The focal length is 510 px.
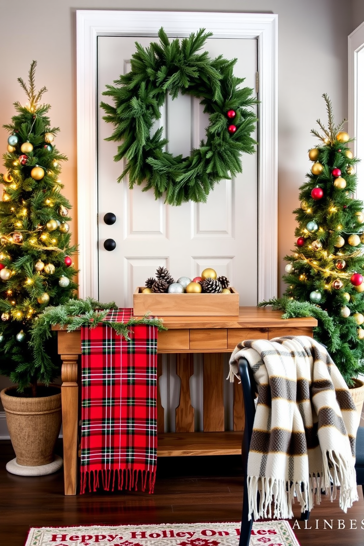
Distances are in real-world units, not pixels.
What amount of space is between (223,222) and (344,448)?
1.69 meters

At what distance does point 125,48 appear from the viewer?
2867 millimetres

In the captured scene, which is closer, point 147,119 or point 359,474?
point 359,474

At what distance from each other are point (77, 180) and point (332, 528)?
2.16 m

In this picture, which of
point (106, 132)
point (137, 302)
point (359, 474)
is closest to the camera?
point (359, 474)

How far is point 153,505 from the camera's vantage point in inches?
87.2

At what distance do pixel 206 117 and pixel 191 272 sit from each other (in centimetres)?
89

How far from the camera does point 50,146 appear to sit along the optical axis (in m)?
2.59

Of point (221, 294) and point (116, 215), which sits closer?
point (221, 294)

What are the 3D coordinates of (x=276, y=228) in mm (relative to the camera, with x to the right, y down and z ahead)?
(557, -260, 2971)

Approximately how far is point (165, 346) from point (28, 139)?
1.24 metres

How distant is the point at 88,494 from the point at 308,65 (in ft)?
8.56

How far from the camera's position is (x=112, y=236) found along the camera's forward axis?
293 cm

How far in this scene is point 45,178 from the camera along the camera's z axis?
2.55m

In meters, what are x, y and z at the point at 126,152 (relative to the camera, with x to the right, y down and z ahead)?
(-0.31, -0.66, 2.79)

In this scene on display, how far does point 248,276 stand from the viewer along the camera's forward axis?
2982mm

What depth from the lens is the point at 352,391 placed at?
7.98ft

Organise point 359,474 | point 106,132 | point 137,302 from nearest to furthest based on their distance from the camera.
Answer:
point 359,474
point 137,302
point 106,132

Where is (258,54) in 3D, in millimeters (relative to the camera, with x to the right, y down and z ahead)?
(443, -1260, 2916)

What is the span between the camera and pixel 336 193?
2.53m

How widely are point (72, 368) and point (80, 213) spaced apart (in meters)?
0.98

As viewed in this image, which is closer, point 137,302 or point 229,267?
point 137,302

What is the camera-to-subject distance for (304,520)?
2.07m
